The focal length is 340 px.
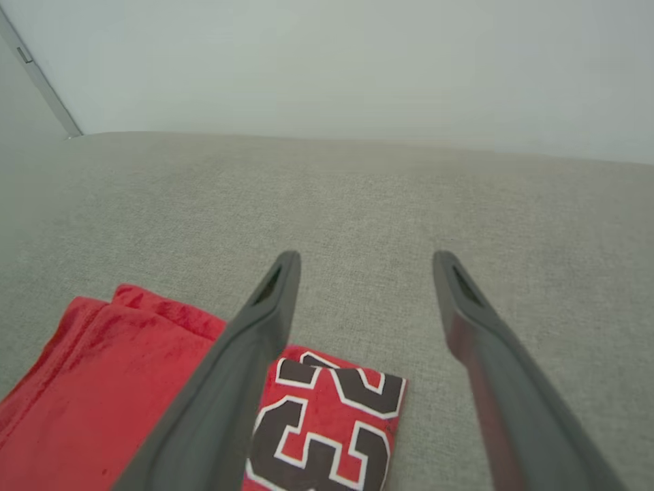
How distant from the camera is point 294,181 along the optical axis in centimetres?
39.9

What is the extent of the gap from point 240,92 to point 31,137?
60.2 centimetres

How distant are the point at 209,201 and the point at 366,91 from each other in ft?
1.20

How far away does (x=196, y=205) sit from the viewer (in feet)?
1.27

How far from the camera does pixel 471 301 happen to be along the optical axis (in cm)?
8.3

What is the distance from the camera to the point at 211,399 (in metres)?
0.07

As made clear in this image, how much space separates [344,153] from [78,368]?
346 millimetres

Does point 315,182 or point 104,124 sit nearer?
point 315,182

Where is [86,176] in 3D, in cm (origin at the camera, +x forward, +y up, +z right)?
(48.3, 9.5, -32.7)

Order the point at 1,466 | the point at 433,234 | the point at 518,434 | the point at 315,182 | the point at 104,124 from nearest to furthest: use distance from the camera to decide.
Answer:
the point at 518,434 < the point at 1,466 < the point at 433,234 < the point at 315,182 < the point at 104,124

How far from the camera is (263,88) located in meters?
0.66

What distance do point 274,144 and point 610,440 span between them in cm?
47.7

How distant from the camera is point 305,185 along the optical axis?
0.39m

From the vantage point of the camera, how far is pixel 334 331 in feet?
0.81

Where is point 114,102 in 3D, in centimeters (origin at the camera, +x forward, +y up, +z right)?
(85.0, 34.7, -51.6)

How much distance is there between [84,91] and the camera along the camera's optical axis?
0.86 m

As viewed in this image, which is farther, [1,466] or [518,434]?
[1,466]

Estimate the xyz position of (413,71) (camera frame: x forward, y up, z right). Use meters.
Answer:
(0.541, 0.290, 0.144)

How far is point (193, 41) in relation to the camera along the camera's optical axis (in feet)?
2.14

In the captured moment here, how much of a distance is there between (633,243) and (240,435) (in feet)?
1.16

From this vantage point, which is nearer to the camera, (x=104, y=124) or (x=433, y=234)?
(x=433, y=234)

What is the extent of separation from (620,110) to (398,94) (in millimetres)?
352

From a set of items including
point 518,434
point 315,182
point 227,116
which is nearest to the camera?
point 518,434
